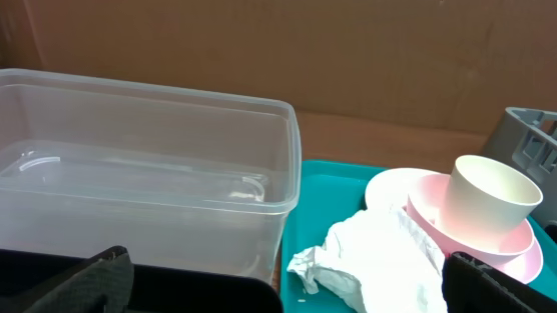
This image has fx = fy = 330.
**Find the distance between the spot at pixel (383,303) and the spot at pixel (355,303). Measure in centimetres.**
2.5 cm

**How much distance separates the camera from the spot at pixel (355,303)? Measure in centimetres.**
25.8 cm

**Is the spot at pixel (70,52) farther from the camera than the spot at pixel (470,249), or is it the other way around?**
the spot at pixel (70,52)

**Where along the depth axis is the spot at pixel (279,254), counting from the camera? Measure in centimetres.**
30.8 cm

